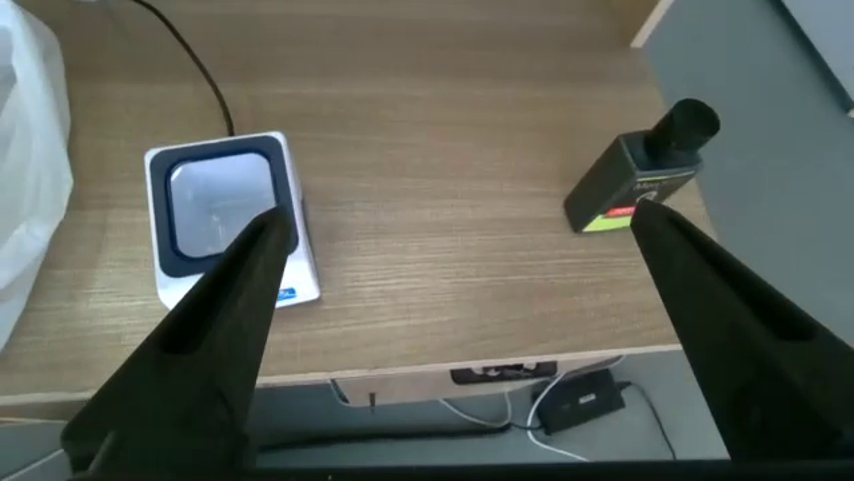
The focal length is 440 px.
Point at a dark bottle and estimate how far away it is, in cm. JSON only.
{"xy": [641, 181], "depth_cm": 31.0}
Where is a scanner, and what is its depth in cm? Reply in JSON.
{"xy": [219, 213], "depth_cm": 29.3}
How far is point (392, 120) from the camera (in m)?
0.420
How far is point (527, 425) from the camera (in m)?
0.985
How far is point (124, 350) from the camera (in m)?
0.304
